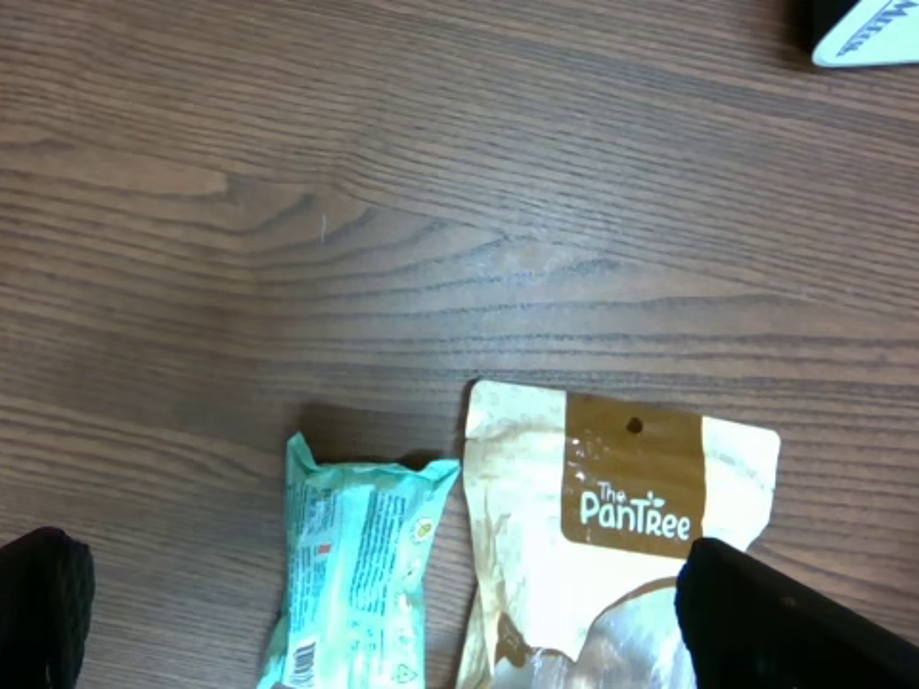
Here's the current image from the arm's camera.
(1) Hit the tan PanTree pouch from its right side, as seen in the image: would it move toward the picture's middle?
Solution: Yes.
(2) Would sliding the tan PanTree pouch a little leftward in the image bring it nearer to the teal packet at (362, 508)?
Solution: Yes.
